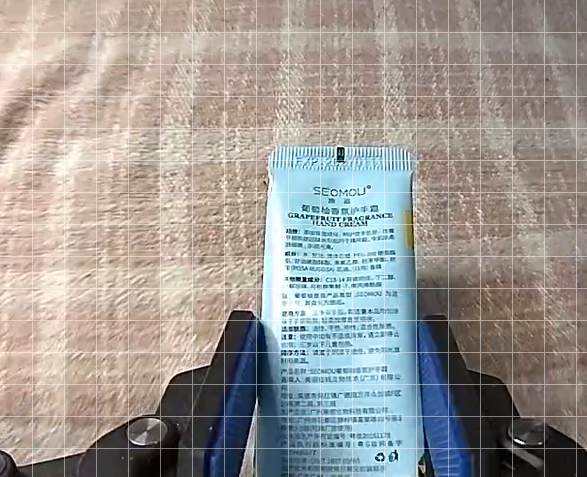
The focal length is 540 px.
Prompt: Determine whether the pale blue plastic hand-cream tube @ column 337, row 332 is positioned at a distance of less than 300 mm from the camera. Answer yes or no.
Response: Yes

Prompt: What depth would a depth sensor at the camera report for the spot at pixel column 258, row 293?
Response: The spot at pixel column 258, row 293 appears at a camera distance of 164 mm.

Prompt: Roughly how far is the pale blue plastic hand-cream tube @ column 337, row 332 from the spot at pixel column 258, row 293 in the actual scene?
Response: Measured in 3D, the distance from the pale blue plastic hand-cream tube @ column 337, row 332 to the spot at pixel column 258, row 293 is 50 mm.

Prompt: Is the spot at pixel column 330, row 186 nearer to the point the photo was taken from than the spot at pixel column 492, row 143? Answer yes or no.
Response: Yes

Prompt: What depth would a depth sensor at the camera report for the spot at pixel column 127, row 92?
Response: In this image, the depth of the spot at pixel column 127, row 92 is roughly 193 mm.

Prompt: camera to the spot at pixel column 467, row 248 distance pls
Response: Measured from the camera, the spot at pixel column 467, row 248 is 175 mm away.

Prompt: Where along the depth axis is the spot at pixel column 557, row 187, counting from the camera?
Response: Measured from the camera, the spot at pixel column 557, row 187 is 188 mm away.

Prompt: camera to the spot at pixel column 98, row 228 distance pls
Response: The spot at pixel column 98, row 228 is at a depth of 169 mm.

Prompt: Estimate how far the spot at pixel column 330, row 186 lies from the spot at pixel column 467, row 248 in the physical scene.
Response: Measured point to point, the spot at pixel column 467, row 248 and the spot at pixel column 330, row 186 are 64 mm apart.

